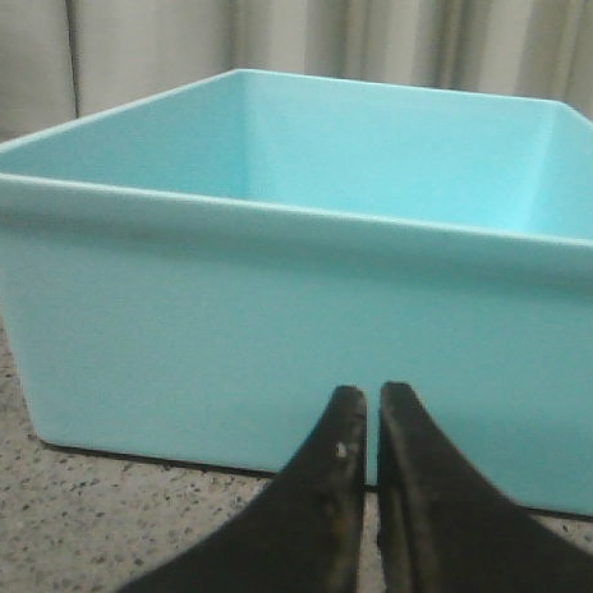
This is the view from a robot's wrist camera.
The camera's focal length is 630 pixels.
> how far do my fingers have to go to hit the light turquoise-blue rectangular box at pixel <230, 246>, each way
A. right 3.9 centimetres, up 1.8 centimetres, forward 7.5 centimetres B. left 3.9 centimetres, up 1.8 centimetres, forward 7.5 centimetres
B.
